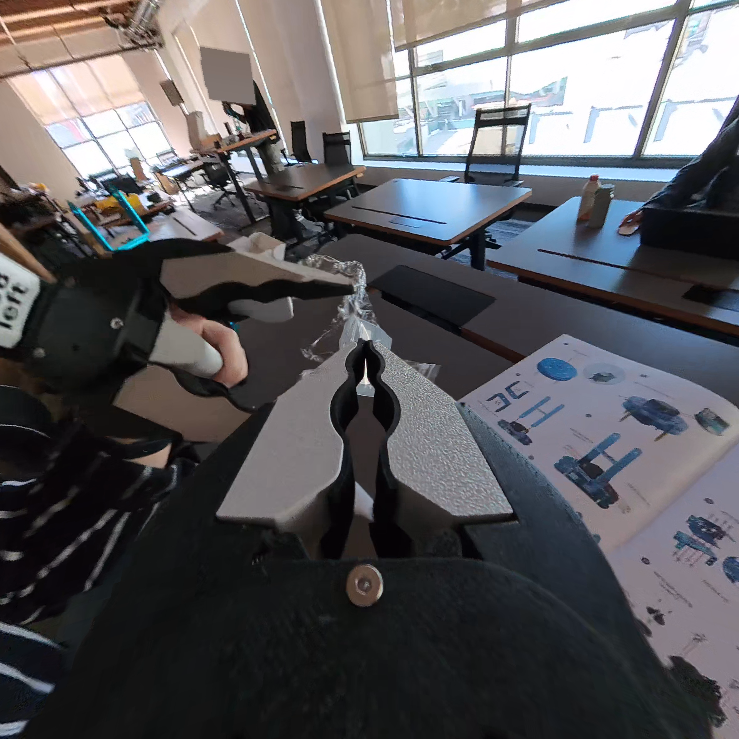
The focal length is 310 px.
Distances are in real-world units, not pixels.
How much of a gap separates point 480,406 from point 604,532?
0.17 meters

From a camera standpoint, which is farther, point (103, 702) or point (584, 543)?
point (584, 543)

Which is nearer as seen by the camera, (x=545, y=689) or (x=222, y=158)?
(x=545, y=689)

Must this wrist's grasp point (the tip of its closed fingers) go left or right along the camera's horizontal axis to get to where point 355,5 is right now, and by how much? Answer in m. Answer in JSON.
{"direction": "left", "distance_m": 0.155}

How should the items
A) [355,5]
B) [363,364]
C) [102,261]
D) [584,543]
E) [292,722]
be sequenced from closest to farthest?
[292,722], [584,543], [363,364], [102,261], [355,5]

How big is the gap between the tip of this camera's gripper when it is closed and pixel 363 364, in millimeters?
26

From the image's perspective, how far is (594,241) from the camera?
4.330 ft

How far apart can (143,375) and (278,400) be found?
0.10 meters

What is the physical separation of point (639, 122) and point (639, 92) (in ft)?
0.64

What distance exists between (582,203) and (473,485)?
184.7cm

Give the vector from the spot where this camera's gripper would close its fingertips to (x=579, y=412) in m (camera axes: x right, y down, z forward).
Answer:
(0.237, 0.062, 0.196)

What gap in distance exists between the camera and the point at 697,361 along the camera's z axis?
1.219ft

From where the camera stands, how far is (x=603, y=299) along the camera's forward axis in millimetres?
1132

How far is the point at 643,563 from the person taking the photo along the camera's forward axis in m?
0.25

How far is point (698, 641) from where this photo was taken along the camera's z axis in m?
0.22

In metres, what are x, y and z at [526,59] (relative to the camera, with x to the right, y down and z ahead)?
(1.383, -2.737, 2.734)

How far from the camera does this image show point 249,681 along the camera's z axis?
0.134 ft

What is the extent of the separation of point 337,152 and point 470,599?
3774 millimetres

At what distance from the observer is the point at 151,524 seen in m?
0.06

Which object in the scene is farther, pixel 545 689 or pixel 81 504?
pixel 81 504

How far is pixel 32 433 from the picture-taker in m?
1.21

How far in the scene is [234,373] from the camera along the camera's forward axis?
0.716 feet

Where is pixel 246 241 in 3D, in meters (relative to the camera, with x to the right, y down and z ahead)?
(-0.683, -0.711, 1.717)

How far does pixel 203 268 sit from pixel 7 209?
7581 millimetres

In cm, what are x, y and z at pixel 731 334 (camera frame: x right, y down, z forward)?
(106.0, -10.2, 90.7)

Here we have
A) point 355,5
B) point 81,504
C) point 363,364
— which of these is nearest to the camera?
point 363,364

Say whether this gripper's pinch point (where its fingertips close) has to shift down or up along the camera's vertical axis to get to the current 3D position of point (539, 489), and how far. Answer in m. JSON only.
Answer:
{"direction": "down", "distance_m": 0.040}
